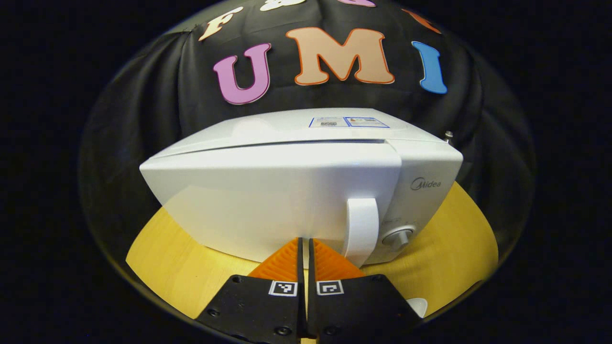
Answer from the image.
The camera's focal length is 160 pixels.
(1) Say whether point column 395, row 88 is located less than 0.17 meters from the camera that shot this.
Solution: no
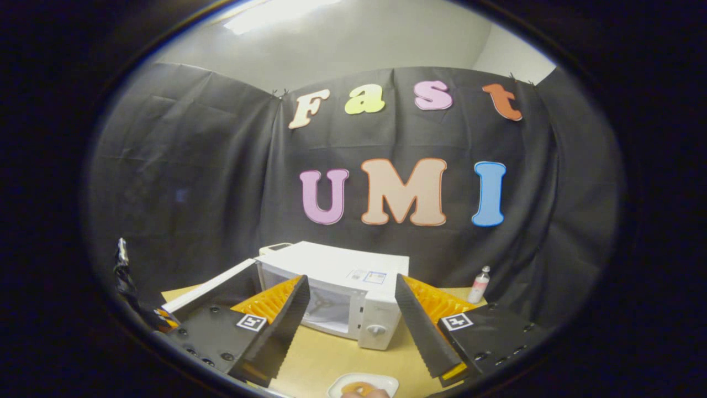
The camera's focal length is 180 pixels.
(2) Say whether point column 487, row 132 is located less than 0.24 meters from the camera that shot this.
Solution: no
